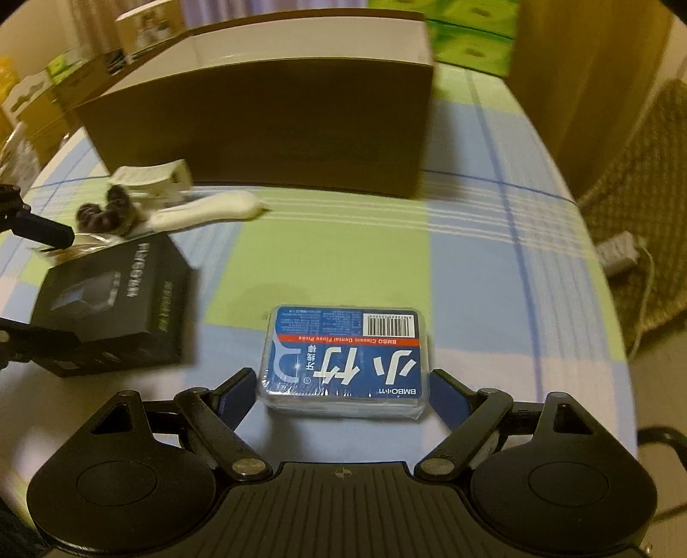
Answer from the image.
Could you tell me whether the blue dental floss pick box @ (x=335, y=361) would fit into a gap 2 centimeters wide?
=> nope
How long would the blue dental floss pick box @ (x=335, y=361) be if I held it up to a ruler, in centimetres?
=> about 7.1 centimeters
Which is farther out, the blue dental floss pick box @ (x=335, y=361) or the power strip @ (x=618, y=254)?
=> the power strip
